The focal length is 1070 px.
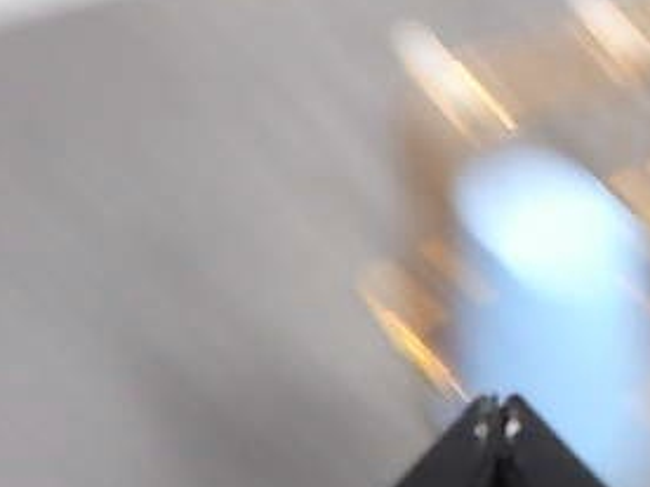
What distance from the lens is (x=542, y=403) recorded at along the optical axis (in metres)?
0.405

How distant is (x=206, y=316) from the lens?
0.555m

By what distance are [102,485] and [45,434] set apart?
4.1 centimetres

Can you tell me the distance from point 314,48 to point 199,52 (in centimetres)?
7.3

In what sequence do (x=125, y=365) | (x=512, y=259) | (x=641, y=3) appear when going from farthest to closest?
1. (x=641, y=3)
2. (x=125, y=365)
3. (x=512, y=259)

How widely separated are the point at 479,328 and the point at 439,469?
29.5 centimetres

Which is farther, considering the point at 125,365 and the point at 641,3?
the point at 641,3

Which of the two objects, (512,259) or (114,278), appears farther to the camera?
(114,278)

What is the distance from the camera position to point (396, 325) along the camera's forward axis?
0.539m

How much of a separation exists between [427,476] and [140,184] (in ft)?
1.761

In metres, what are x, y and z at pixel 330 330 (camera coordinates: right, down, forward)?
(0.003, 0.044, 0.541)

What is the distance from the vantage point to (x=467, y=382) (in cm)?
42.8

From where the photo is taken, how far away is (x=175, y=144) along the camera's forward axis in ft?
2.132

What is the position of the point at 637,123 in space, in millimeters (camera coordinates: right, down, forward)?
(190, -74, 636)

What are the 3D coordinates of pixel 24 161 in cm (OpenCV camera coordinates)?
(-16.9, -4.8, 64.8)

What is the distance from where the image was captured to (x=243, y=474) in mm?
488

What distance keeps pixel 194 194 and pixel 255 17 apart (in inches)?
6.67

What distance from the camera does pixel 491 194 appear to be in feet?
1.304

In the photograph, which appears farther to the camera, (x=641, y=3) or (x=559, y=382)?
(x=641, y=3)

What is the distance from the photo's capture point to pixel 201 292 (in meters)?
0.566

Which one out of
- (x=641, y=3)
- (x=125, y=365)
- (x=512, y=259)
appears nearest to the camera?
(x=512, y=259)

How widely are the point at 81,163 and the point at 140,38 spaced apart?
0.118m

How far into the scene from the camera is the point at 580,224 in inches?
15.14
